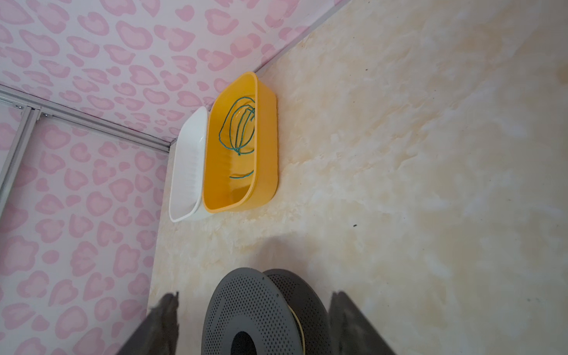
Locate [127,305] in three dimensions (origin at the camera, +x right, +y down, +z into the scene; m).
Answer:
(-0.476, 0.361, 0.756)

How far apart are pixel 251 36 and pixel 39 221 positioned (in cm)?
71.6

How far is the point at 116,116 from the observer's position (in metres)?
0.757

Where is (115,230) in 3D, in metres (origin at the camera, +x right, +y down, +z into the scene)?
(-0.530, 0.156, 0.766)

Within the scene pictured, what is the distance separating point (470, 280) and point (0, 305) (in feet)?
2.991

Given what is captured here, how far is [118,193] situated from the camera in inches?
31.16

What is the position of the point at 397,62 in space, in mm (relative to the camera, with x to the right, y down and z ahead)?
(145, -141, 349)

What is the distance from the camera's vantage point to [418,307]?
28.3 centimetres

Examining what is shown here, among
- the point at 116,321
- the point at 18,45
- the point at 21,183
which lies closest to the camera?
the point at 18,45

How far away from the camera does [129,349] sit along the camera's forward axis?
66mm

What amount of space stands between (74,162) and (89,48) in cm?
36.2

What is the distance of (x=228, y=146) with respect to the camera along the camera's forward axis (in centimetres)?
56.3

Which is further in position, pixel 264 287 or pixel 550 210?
pixel 264 287

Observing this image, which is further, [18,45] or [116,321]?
[116,321]

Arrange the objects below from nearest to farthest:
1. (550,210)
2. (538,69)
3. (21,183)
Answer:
(550,210) → (538,69) → (21,183)

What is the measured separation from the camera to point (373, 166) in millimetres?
342

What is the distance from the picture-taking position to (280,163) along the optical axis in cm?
46.0

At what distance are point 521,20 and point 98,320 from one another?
1005 millimetres

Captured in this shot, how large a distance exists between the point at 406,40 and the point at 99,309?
927mm

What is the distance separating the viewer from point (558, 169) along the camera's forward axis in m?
0.237

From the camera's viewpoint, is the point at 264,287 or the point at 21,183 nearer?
the point at 264,287

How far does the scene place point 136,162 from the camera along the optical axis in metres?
0.851

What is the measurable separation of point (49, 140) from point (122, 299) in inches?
19.39
